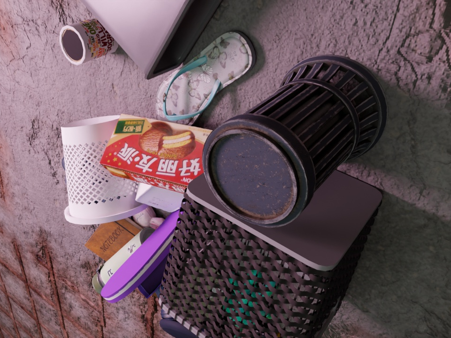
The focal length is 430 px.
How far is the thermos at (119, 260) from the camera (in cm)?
102.5
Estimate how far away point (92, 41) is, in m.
0.822
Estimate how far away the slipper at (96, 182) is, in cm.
111.5
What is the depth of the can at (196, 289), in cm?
94.4
